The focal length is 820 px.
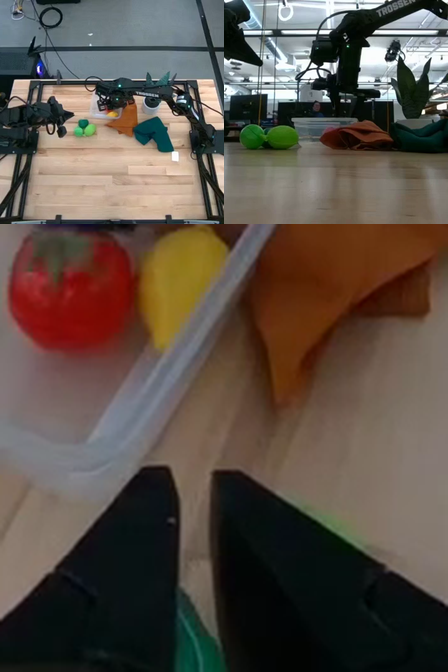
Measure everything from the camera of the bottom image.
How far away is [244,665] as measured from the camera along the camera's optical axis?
92 mm

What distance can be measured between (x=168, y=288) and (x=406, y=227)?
10.6 centimetres

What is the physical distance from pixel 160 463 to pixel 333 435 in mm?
70

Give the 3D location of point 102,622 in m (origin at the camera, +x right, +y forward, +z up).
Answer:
(-0.010, 0.066, -0.014)

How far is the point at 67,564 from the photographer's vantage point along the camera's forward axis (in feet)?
0.252

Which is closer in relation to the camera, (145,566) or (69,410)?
(145,566)

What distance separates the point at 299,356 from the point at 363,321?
6.1 centimetres

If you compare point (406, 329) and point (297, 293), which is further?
point (406, 329)

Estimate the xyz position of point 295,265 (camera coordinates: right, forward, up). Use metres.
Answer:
(0.028, 0.338, 0.075)

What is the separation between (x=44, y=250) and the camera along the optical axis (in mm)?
327

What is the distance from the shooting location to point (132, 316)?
369 mm

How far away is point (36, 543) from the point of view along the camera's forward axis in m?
0.313

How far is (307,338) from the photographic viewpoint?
32.4 cm

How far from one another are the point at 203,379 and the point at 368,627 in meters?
0.291

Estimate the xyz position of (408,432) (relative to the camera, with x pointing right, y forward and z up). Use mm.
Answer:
(73, 341, 7)

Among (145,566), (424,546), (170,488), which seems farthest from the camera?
(424,546)

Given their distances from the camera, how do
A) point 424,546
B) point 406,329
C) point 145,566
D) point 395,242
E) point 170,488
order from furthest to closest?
point 406,329, point 395,242, point 424,546, point 170,488, point 145,566

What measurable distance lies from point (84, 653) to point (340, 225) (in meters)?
0.295

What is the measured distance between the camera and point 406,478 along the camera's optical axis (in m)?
0.329

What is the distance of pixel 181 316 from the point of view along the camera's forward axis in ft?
1.086

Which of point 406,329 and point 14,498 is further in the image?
point 406,329

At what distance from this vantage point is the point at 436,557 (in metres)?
0.313
